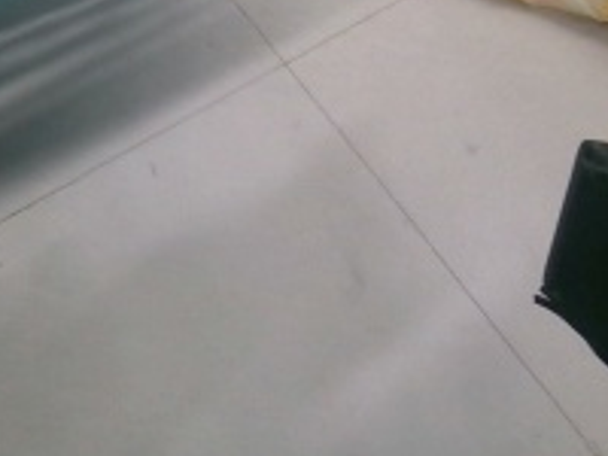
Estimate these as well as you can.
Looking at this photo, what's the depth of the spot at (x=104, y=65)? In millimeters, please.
Roughly 140 mm
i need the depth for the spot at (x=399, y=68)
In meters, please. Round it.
Roughly 0.17 m
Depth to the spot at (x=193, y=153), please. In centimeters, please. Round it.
Roughly 14 cm
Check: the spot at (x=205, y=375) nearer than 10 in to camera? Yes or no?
Yes
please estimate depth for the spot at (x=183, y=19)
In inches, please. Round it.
Roughly 6 in
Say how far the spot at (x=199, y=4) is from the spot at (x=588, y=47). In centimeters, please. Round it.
Roughly 10 cm
